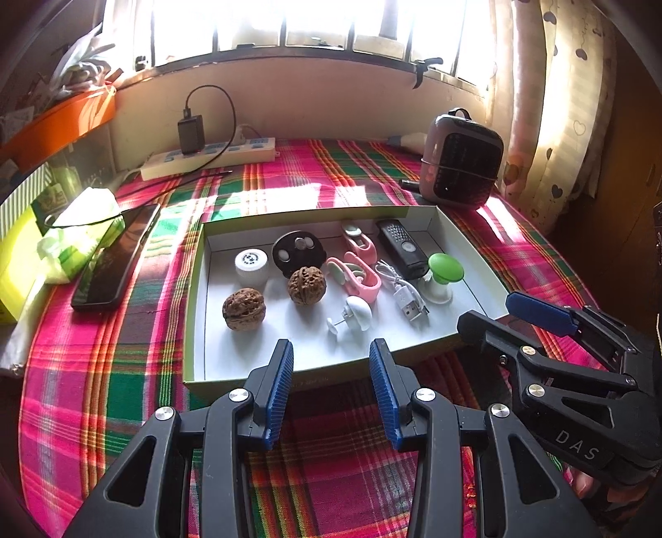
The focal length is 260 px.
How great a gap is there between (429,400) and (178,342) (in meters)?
0.17

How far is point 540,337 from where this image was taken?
0.19 metres

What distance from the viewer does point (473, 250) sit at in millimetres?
214

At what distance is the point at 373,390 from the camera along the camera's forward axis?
0.511 feet

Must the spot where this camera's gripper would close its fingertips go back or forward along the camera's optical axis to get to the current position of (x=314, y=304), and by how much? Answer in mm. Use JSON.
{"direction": "forward", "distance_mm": 67}

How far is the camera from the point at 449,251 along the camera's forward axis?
24.8 cm

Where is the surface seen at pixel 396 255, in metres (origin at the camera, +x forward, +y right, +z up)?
(0.222, 0.058, 0.024)

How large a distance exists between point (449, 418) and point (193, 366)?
133mm

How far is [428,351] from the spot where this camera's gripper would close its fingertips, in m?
0.07

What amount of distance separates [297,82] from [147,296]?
1.587ft

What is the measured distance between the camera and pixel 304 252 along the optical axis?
208 millimetres

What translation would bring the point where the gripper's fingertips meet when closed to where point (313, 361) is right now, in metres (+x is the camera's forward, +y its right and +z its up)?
(0.035, -0.012, -0.019)

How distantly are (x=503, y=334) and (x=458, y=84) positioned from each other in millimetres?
671

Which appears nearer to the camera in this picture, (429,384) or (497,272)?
(429,384)

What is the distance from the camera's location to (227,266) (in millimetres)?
215

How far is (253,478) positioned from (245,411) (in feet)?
0.27

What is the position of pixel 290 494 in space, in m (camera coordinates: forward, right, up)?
(0.106, -0.023, -0.120)

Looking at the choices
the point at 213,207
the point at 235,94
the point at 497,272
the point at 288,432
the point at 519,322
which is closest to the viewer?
the point at 288,432

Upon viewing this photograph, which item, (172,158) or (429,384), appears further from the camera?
(172,158)

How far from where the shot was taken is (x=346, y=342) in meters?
0.18

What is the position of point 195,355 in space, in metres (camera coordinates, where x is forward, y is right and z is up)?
(0.135, -0.083, -0.045)

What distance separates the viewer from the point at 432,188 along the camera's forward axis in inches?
12.37

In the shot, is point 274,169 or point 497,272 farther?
point 274,169

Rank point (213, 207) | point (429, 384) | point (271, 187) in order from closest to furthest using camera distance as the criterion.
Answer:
point (429, 384), point (213, 207), point (271, 187)

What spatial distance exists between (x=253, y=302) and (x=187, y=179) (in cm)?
31.4

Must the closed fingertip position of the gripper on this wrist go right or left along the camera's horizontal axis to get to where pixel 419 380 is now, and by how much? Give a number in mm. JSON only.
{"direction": "right", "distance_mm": 62}

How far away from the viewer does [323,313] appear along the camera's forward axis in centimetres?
19.3
